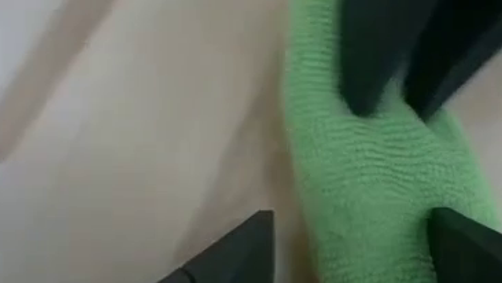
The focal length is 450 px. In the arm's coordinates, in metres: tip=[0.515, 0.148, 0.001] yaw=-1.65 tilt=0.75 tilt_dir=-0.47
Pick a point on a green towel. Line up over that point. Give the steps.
Green towel: pixel (386, 230)
Where the gripper would land: (354, 224)
Error right in the picture ~ 0.005 m
Error up in the picture ~ -0.003 m
Picture right, in the arm's axes = (cos(yaw), sin(yaw)) = (cos(-1.65), sin(-1.65)) = (-0.079, -0.997)
Picture up, in the arm's axes = (-sin(yaw), cos(yaw)) = (0.997, -0.079)
Move = error right * picture right + error up * picture up = 0.005 * (-0.079, -0.997) + (-0.003) * (0.997, -0.079) = (-0.003, -0.005) m
New position = tip + move = (0.515, 0.148) + (-0.003, -0.005) = (0.512, 0.143) m
Distance to move = sqrt((-0.003)**2 + (-0.005)**2) = 0.006 m
Lined up already (within 0.02 m)? 0.006 < 0.02, so yes
